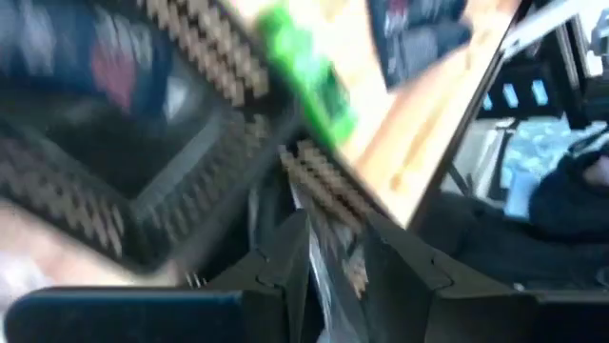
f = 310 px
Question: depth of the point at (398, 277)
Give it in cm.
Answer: About 7.3 cm

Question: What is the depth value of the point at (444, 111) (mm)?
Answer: About 327 mm

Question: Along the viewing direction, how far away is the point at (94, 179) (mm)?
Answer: About 154 mm

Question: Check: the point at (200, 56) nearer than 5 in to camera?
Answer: No

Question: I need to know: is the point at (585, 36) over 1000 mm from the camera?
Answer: No

